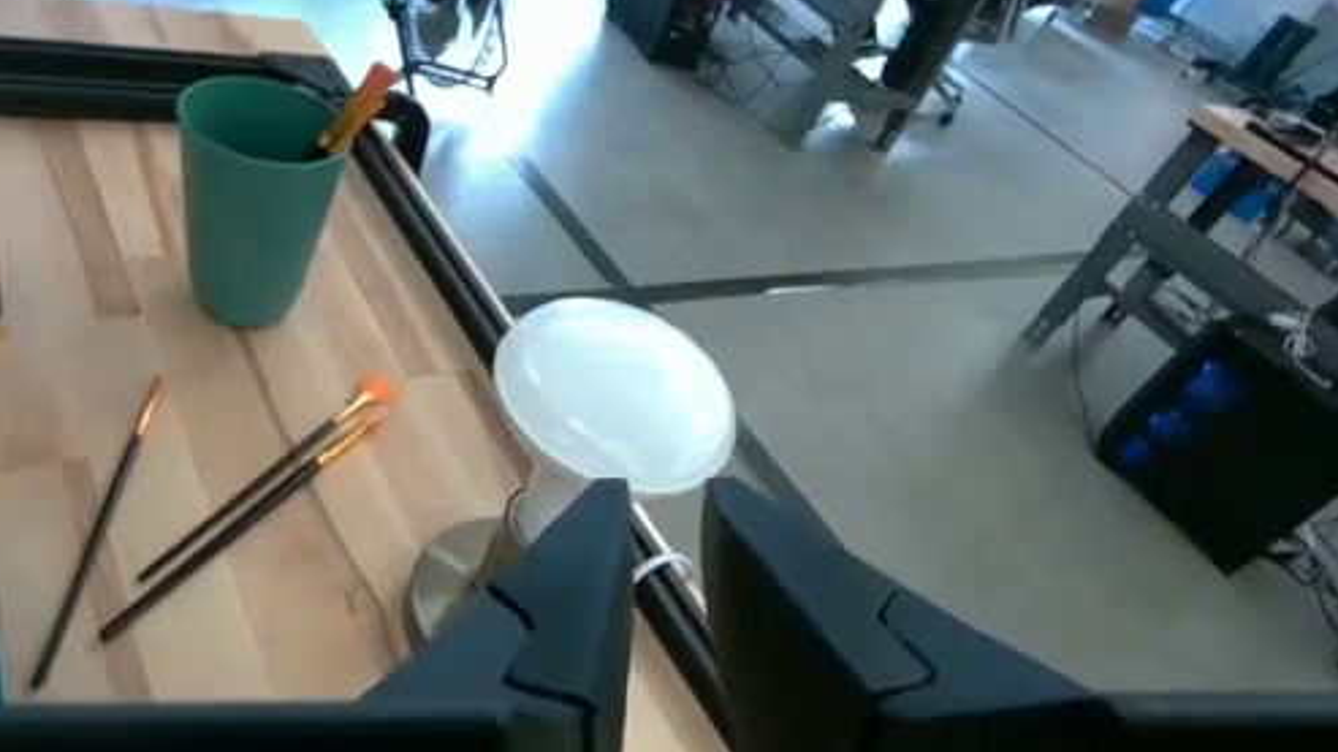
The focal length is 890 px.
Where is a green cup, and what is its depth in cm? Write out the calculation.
Pixel: (259, 194)
Opposite edges: (256, 80), (273, 324)
Apparent size = √((273 − 256)² + (324 − 80)²) = 245 px
Actual size ≈ 13.5 cm
Distance from the camera = focal length × actual size / apparent size = 890 × 13.5 / 245 = 49.0 cm
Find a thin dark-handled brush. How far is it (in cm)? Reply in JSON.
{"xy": [145, 419], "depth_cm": 44.1}
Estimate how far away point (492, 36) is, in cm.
277.4
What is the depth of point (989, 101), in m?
4.72
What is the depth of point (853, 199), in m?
3.23
